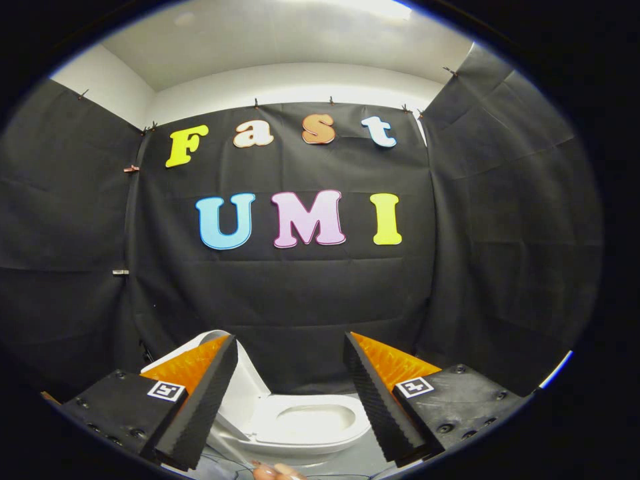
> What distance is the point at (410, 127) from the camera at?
Around 138.8 centimeters
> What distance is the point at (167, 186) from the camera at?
Around 107.5 centimeters
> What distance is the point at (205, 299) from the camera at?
Around 94.5 centimeters
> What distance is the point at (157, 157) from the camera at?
Around 113.4 centimeters
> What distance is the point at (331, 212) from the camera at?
Around 111.1 centimeters
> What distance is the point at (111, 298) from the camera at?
Around 75.5 centimeters
